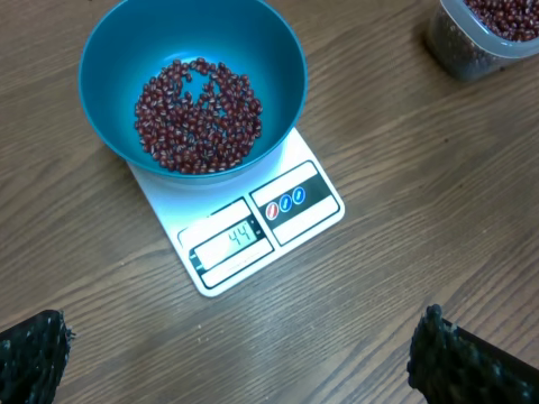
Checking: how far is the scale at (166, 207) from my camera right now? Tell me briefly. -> The camera is 13 inches from the scale at (166, 207).
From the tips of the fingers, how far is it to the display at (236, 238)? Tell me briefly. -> That's about 9 inches.
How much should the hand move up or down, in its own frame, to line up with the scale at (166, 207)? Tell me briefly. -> You'd move 3 inches down.
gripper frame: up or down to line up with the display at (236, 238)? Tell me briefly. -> Move down.
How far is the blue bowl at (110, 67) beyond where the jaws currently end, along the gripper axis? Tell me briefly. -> It's 9 inches.
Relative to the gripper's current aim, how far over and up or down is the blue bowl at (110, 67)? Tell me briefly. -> Slide 4 inches to the left and 2 inches up.
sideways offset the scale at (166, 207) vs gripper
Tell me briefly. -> Should be 3 inches to the left.
